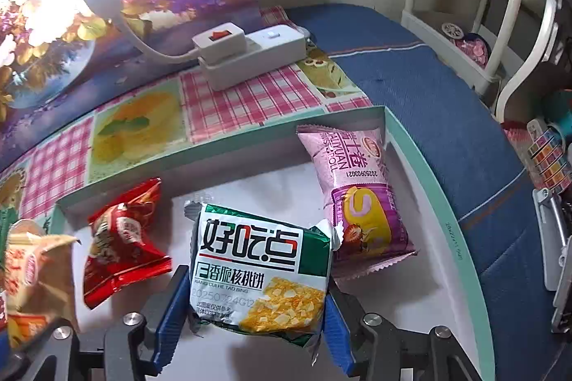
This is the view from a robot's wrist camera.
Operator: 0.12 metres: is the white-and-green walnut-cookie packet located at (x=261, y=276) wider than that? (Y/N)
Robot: N
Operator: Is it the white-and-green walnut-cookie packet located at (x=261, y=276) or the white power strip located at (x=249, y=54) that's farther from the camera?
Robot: the white power strip
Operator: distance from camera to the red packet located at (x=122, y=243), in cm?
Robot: about 13.2 centimetres
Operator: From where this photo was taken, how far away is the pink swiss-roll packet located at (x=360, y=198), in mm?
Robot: about 129 millimetres
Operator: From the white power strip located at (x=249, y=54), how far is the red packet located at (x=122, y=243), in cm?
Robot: about 20.7 centimetres
